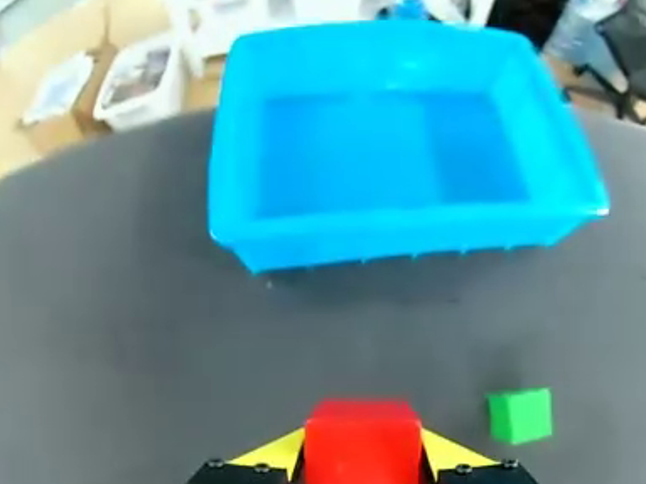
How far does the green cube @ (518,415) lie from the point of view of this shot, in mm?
Maybe 163 mm.
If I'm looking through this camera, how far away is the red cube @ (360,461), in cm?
Close to 8.3 cm.
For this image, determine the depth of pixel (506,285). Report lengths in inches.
I'd estimate 8.7 in.
